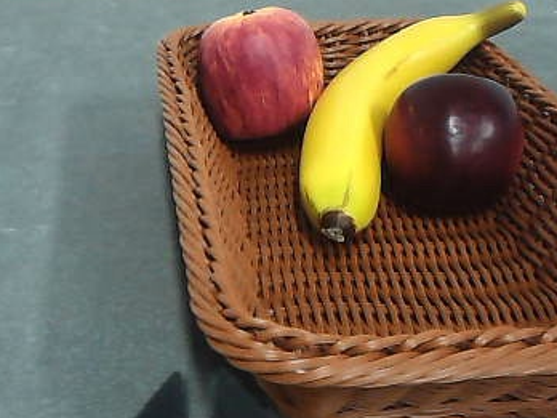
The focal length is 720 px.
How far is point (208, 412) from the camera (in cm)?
26.7
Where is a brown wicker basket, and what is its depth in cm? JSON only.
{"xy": [546, 305], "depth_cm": 30.8}
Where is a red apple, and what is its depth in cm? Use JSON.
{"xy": [261, 64], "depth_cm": 38.1}
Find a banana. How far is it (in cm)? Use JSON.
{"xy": [340, 160], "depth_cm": 33.6}
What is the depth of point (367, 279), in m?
0.32
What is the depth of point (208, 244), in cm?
25.5
